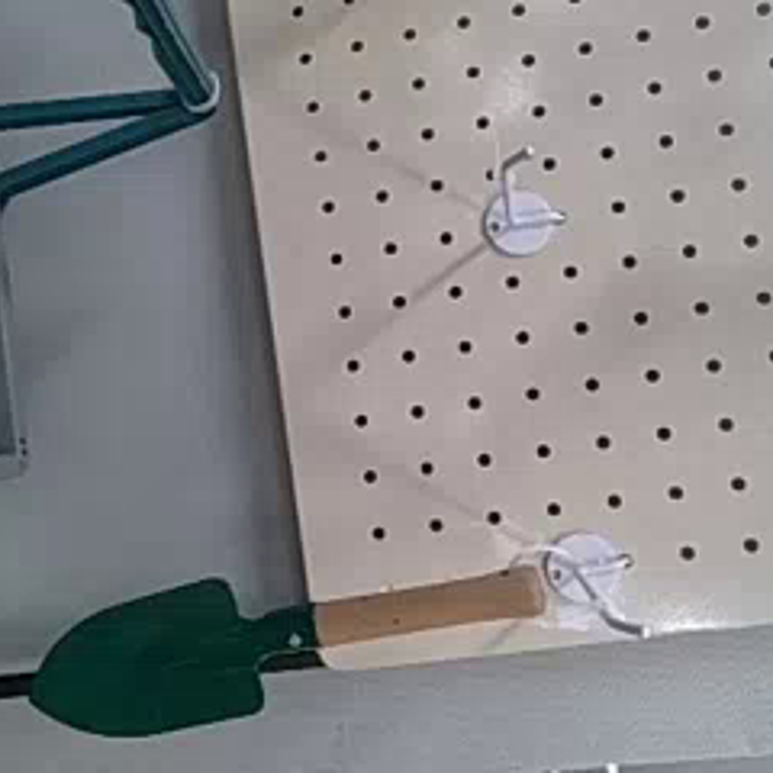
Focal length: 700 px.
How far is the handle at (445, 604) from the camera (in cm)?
27.2
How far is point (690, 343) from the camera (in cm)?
34.0
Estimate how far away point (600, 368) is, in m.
0.345
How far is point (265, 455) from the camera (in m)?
0.399
